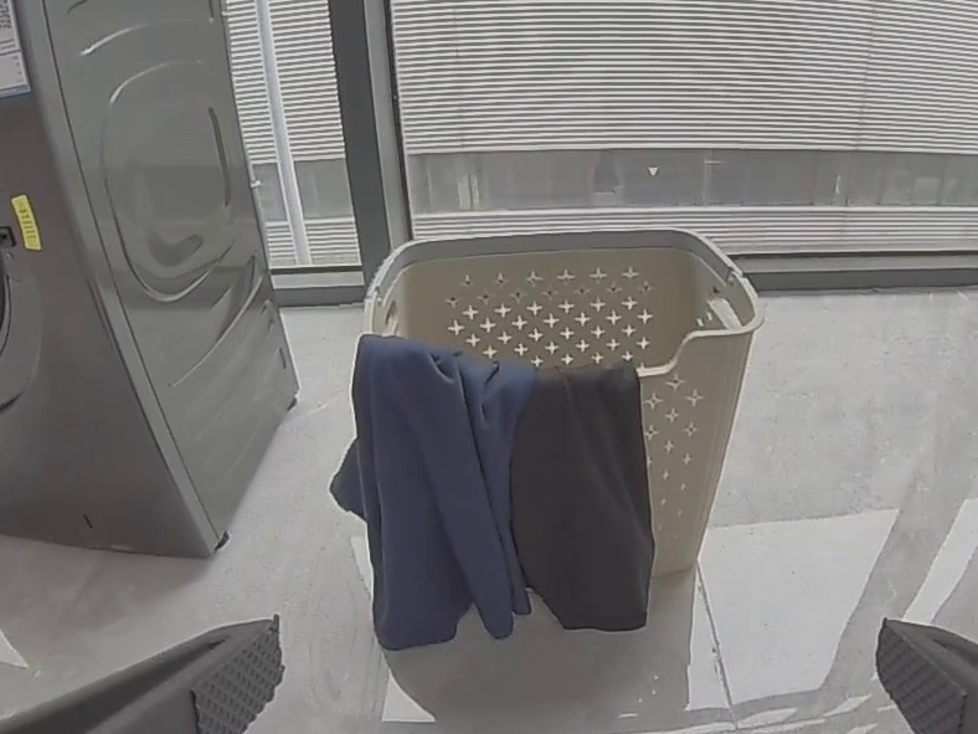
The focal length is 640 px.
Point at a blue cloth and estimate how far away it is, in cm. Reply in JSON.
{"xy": [425, 473], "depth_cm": 55.9}
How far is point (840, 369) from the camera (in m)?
1.126
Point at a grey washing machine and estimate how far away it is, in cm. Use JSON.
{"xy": [68, 88], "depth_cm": 48.6}
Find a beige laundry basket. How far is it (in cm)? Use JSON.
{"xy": [655, 301], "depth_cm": 81.5}
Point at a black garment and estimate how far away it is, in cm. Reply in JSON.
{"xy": [581, 499], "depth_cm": 57.3}
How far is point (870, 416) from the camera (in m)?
1.001
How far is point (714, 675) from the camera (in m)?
0.622
